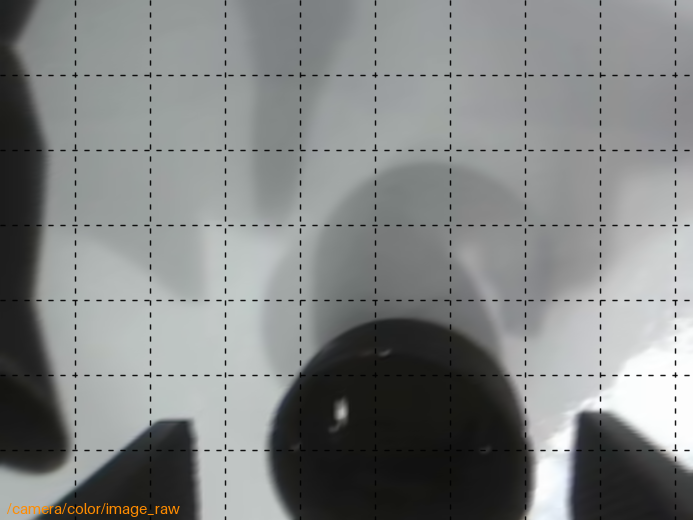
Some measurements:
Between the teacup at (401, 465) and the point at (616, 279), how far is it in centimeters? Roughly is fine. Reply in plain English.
The vector from the point at (616, 279) to the teacup at (401, 465) has a length of 7cm.
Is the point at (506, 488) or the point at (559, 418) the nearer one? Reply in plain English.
Between the point at (506, 488) and the point at (559, 418), the lens is nearest to the point at (506, 488).
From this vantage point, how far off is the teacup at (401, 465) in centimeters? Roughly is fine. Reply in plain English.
The camera depth at the teacup at (401, 465) is 17cm.
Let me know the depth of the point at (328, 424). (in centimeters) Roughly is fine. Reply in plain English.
Looking through the camera, the point at (328, 424) is about 17cm away.
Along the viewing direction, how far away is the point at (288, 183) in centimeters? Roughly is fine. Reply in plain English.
The point at (288, 183) lies at roughly 17cm from the camera.
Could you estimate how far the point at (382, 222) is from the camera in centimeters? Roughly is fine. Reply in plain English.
From the viewpoint of this photo, the point at (382, 222) is 17cm away.
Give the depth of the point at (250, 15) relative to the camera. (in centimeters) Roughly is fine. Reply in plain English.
The point at (250, 15) appears at a camera distance of 16cm.
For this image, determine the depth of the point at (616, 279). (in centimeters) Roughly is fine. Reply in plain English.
The point at (616, 279) lies at roughly 16cm from the camera.
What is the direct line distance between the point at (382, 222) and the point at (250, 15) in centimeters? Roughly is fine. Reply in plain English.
The vector from the point at (382, 222) to the point at (250, 15) has a length of 5cm.
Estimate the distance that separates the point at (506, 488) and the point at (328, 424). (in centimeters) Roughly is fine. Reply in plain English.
The actual distance between the point at (506, 488) and the point at (328, 424) is close to 4cm.
